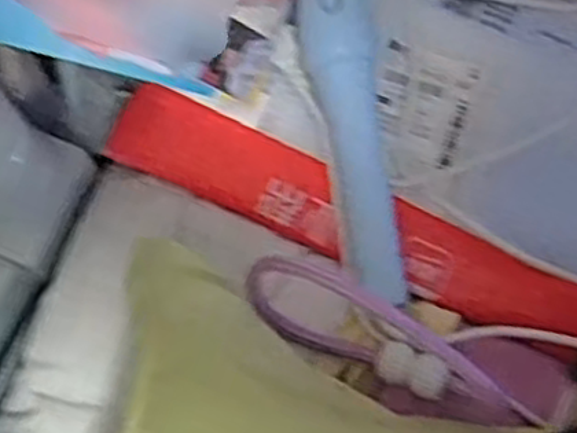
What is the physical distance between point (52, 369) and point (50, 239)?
0.273 ft

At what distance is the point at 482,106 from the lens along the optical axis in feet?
2.032

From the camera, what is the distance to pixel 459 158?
23.88 inches

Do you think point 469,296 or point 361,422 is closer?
point 361,422

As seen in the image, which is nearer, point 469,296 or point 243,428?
point 243,428

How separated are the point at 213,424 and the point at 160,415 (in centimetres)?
3.3

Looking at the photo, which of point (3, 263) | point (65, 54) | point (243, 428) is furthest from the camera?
point (3, 263)

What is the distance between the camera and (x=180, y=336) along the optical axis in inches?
18.97

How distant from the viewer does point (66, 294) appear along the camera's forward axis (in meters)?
0.583

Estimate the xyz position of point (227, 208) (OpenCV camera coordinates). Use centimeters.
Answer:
(-4.1, -0.6, 60.9)

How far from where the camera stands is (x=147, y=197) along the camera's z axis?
0.609 m

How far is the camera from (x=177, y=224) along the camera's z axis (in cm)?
59.9

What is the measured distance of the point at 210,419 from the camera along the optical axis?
46.1 cm

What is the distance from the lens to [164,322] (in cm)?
48.9

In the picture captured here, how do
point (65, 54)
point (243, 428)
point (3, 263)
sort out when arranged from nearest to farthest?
1. point (243, 428)
2. point (65, 54)
3. point (3, 263)

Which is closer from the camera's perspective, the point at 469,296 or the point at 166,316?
the point at 166,316

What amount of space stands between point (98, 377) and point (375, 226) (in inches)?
8.07

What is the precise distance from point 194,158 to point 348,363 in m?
0.171

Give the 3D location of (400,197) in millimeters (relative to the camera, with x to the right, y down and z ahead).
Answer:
(74, -13, 600)

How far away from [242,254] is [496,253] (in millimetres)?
167

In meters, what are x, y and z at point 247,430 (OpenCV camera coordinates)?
(-0.021, 0.109, 0.460)

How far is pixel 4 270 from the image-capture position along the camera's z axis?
0.576 m

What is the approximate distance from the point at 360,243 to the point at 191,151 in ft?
0.427
